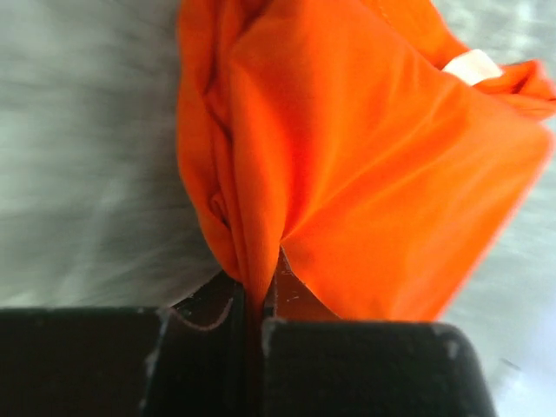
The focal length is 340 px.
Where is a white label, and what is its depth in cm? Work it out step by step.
Position in the image: (472, 67)
Opposite edges: (463, 81), (487, 56)
Apparent size = √((487 - 463)² + (81 - 56)²) = 35 px
True size ≈ 1.9 cm
Depth = focal length × true size / apparent size = 340 × 1.9 / 35 = 18.5 cm
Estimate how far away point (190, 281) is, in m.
0.144
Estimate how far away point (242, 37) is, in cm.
10.8
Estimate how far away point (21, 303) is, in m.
0.109
